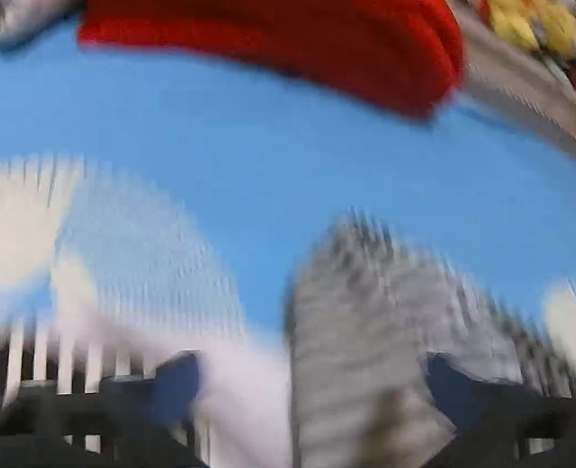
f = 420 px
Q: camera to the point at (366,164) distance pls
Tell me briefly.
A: The point at (366,164) sits about 45.9 centimetres away.
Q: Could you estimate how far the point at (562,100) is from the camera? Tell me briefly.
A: I'd estimate 111.0 centimetres.
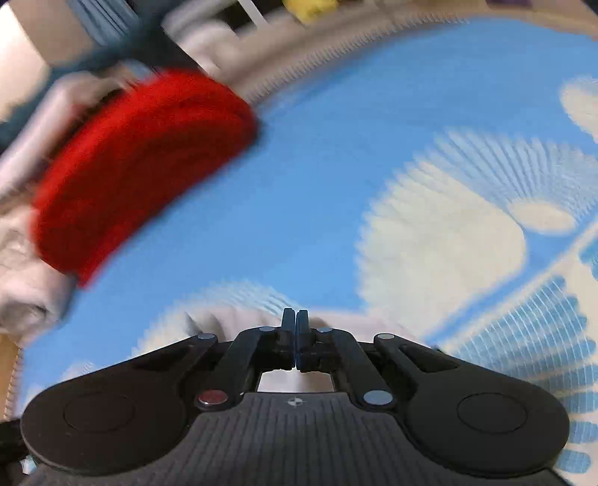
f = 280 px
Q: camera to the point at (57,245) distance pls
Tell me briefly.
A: The point at (57,245) sits about 45.6 centimetres away.
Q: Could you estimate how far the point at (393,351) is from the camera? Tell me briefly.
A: I'd estimate 7.9 centimetres.
